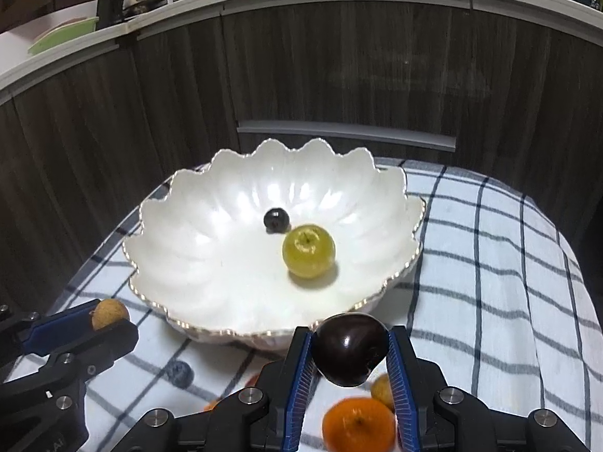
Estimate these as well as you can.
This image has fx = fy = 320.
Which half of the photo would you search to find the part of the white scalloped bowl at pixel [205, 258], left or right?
left
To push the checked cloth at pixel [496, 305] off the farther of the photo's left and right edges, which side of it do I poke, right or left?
right
